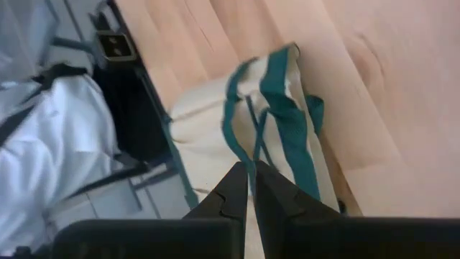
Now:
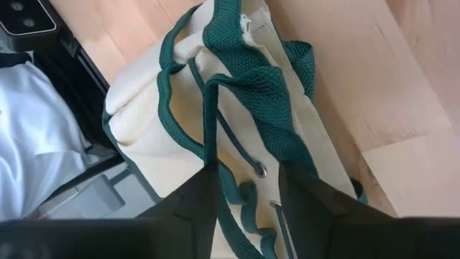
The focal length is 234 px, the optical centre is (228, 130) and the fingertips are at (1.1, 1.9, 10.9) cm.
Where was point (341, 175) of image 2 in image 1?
[330, 188]
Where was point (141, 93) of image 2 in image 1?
[205, 110]
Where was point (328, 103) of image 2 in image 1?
[325, 139]
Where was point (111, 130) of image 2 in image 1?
[171, 130]
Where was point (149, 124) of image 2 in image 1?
[205, 131]
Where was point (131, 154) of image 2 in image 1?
[183, 150]
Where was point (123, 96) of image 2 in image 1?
[188, 110]
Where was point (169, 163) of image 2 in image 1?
[210, 161]
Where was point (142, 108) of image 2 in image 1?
[203, 120]
